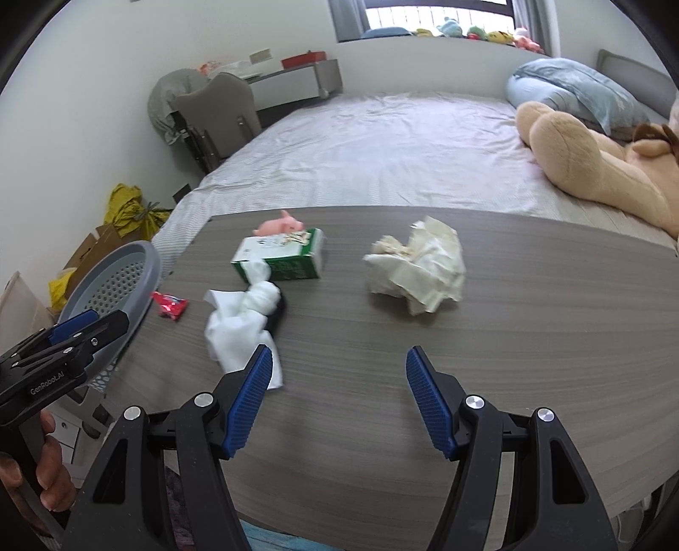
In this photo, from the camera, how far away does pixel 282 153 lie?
734mm

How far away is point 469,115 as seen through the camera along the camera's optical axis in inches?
31.34

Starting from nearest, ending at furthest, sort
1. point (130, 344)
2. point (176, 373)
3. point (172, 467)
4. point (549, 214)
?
point (172, 467)
point (176, 373)
point (130, 344)
point (549, 214)

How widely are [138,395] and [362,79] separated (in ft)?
5.947

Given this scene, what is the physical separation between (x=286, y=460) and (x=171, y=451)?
0.101 meters

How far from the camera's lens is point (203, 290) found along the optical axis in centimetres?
25.3

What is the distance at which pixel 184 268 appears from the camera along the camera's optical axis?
289mm

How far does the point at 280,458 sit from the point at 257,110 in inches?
63.15

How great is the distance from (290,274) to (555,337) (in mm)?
229

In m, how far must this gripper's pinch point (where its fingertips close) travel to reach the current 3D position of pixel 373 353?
0.052

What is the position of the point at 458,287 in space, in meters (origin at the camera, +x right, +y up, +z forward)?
(0.084, -0.002, 0.173)

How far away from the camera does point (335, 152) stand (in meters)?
0.649

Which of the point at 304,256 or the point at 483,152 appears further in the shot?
the point at 483,152

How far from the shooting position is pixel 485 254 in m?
0.211

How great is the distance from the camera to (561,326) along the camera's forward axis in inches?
5.84

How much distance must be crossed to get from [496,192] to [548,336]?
15.19 inches

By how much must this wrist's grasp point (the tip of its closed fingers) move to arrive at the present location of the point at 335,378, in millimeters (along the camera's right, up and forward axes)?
(-4, -27, 39)

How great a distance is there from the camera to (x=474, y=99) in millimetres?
1011

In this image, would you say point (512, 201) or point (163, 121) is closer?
point (512, 201)

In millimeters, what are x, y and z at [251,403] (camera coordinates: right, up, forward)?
(-33, -45, 87)

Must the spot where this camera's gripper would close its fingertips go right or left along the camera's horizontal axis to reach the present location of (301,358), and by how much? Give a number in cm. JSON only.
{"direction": "left", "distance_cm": 2.9}

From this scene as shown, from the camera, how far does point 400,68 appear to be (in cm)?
115.8

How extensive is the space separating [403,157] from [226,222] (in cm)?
44.7

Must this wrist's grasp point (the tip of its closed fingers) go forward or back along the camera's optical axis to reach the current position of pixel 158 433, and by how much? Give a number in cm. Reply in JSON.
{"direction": "back", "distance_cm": 7.1}

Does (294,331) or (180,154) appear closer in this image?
(294,331)

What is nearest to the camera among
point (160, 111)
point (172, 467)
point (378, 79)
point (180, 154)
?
point (172, 467)

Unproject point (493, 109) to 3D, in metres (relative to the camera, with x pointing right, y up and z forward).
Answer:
(0.728, 0.825, 0.867)
